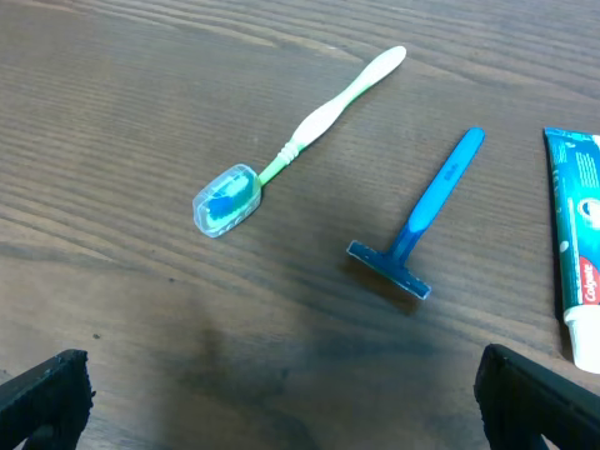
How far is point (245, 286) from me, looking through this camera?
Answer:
0.195 metres.
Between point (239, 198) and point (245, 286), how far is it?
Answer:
0.043 metres.
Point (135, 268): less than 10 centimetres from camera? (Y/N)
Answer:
N.
